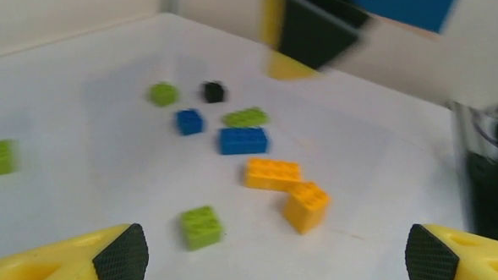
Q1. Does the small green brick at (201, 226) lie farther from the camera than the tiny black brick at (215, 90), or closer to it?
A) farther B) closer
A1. B

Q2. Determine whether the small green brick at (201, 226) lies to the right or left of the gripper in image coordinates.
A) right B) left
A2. B

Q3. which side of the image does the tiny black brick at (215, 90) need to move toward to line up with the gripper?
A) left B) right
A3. B

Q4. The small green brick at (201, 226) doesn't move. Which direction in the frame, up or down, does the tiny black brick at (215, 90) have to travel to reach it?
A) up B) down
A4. B

